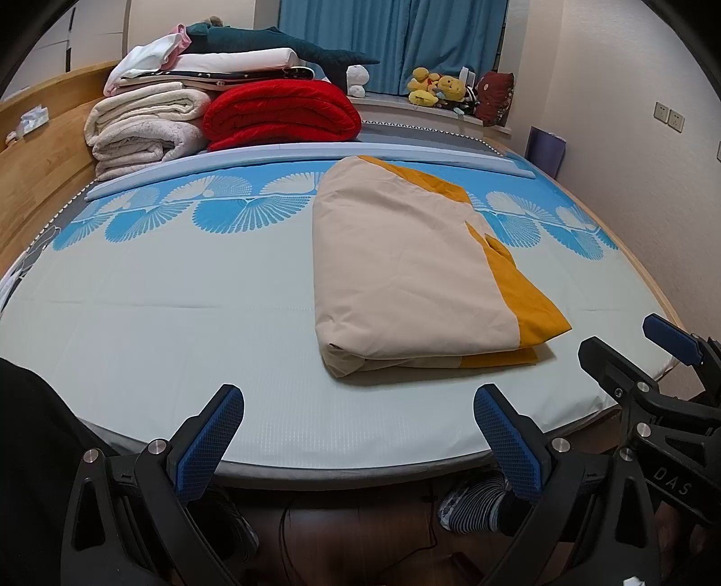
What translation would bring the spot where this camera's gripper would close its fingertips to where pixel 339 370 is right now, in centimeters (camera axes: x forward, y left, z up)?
(15.7, 2.1, -3.5)

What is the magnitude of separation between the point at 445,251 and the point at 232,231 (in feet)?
1.267

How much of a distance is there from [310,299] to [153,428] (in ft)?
0.861

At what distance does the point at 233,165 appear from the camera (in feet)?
2.368

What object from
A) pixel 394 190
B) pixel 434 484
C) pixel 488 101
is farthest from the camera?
pixel 488 101

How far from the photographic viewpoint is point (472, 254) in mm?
348

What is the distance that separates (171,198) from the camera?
57.7 centimetres

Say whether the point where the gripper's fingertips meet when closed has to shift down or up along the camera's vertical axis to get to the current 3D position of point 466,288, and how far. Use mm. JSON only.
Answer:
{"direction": "up", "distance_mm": 53}

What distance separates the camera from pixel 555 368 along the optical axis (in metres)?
0.315

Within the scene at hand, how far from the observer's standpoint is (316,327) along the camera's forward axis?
11.63 inches

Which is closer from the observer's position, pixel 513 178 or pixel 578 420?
pixel 578 420

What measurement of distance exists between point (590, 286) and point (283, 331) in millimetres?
639

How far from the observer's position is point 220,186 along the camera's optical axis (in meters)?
0.619

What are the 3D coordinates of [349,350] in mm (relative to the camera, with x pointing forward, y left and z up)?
(249, 9, -42)

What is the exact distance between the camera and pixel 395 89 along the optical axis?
1.599 metres

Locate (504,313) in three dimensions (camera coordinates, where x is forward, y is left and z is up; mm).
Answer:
(285, -165, -10)

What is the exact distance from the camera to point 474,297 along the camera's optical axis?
0.966 ft

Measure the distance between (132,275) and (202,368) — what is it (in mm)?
275

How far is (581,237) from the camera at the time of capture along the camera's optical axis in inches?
24.77

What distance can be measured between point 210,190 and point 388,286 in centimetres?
59.6

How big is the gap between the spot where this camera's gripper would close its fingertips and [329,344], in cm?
12.7

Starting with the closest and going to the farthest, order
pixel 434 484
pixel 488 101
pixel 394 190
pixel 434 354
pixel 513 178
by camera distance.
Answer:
pixel 434 354 → pixel 394 190 → pixel 434 484 → pixel 513 178 → pixel 488 101

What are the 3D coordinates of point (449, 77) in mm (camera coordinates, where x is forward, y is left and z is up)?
(1120, -518, 1295)

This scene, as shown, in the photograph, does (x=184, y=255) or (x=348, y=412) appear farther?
(x=184, y=255)

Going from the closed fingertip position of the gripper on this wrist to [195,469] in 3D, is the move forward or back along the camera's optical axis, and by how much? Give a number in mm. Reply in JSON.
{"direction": "back", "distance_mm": 64}

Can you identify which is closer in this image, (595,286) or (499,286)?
(499,286)

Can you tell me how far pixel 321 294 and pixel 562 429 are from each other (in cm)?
35.8
